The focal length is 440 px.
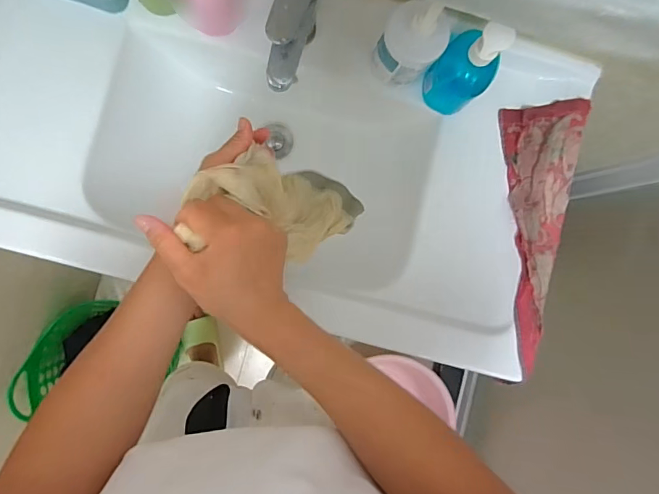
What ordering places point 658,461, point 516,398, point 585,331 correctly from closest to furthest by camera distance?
point 658,461, point 585,331, point 516,398

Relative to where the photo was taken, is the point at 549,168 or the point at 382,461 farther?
the point at 549,168

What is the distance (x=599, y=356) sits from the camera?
1041 mm

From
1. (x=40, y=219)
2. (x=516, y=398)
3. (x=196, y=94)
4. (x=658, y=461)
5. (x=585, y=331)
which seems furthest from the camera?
(x=516, y=398)

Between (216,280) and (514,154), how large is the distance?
20.14 inches

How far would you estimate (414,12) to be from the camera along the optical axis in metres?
0.531

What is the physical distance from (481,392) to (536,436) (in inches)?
7.38

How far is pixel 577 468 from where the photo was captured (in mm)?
1079

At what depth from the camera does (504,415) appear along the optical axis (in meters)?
1.270

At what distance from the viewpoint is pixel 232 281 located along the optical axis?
1.134 feet

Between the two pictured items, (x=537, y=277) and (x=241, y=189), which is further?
(x=537, y=277)

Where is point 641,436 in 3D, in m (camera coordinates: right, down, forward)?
(0.616, 0.374, 0.941)

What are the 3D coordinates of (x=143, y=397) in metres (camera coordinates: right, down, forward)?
(-0.150, 0.120, 0.352)

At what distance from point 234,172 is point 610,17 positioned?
0.308m

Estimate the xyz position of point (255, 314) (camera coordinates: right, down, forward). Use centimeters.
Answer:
(-6.1, 5.5, 35.9)

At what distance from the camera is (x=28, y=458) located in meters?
0.302

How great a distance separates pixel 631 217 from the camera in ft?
3.144

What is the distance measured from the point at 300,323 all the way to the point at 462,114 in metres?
0.460

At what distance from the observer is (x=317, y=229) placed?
0.474 meters

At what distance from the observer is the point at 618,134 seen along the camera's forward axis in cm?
85.2

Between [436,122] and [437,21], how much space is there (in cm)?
15.7

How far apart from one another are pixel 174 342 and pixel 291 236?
15.2cm
